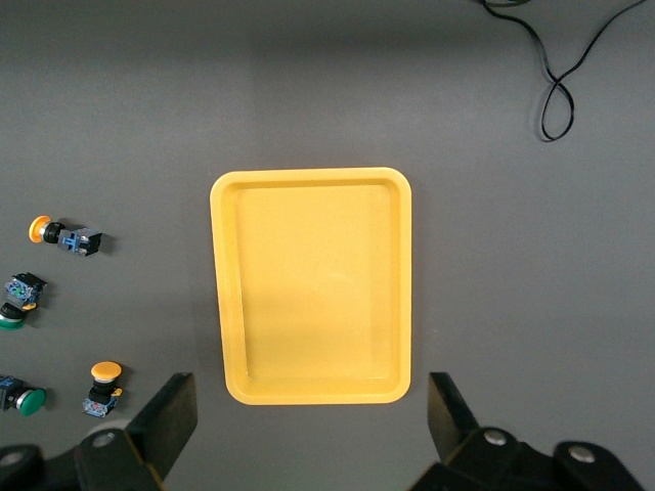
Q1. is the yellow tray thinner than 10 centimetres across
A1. no

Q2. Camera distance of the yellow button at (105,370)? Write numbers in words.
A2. fifty-eight centimetres

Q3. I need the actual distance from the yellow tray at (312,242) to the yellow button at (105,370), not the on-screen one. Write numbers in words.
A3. thirty-six centimetres

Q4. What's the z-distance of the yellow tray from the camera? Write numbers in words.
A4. fifty-six centimetres

